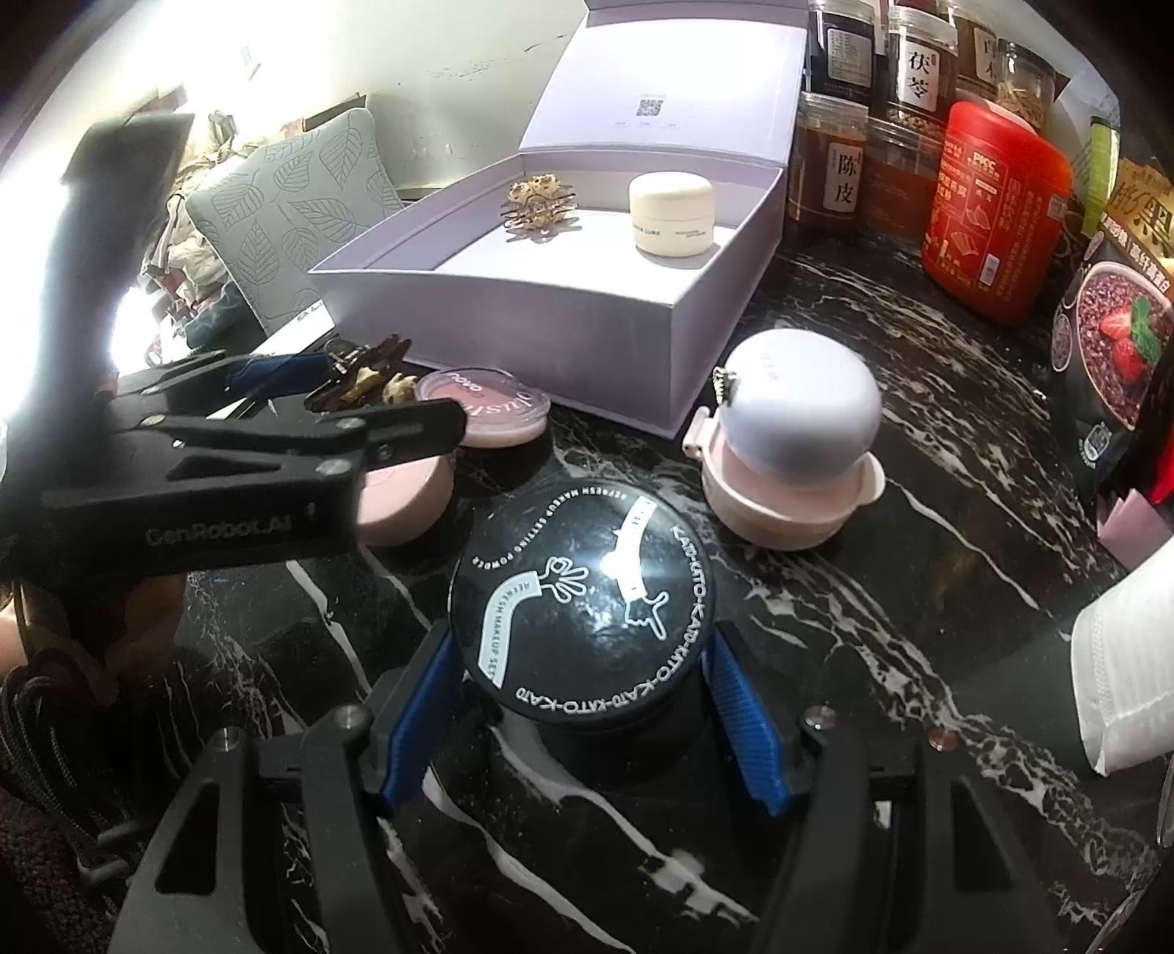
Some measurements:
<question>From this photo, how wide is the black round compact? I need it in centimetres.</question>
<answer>6.6 cm.</answer>
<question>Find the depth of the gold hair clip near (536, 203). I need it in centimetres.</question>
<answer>27.9 cm.</answer>
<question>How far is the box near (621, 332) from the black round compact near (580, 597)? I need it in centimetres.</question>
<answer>8.9 cm.</answer>
